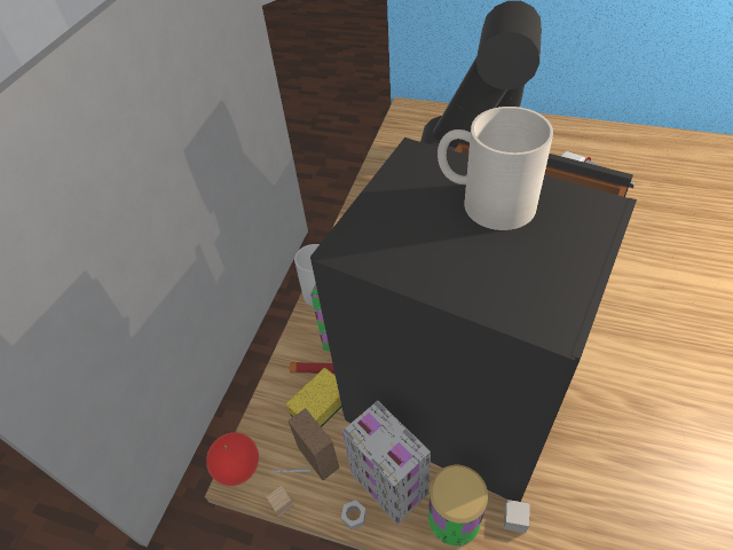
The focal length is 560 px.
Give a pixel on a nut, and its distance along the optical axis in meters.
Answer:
[356, 521], 0.796 meters

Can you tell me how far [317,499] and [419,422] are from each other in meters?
0.20

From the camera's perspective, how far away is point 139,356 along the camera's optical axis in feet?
4.00

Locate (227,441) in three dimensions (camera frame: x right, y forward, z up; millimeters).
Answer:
(-205, 831, -245)

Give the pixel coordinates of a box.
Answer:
[387, 461]

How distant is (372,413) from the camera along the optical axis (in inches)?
29.62

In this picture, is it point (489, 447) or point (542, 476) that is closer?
point (489, 447)

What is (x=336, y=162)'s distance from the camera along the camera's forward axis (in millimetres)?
2320

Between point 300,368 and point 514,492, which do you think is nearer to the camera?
point 514,492

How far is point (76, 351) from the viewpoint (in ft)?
3.38

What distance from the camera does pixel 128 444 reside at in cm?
124.2

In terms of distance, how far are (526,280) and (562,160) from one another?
0.36 metres

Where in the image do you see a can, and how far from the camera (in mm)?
(457, 504), 713 mm

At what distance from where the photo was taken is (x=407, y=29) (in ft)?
4.45

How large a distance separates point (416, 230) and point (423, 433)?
320mm

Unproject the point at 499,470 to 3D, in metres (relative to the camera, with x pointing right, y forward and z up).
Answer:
(0.180, 0.762, -0.263)

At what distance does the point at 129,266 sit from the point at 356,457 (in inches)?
25.54

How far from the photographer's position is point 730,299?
3.341 ft

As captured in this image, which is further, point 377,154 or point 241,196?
point 241,196

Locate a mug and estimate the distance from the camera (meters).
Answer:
[502,174], 0.571 meters

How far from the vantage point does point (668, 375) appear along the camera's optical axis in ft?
3.05
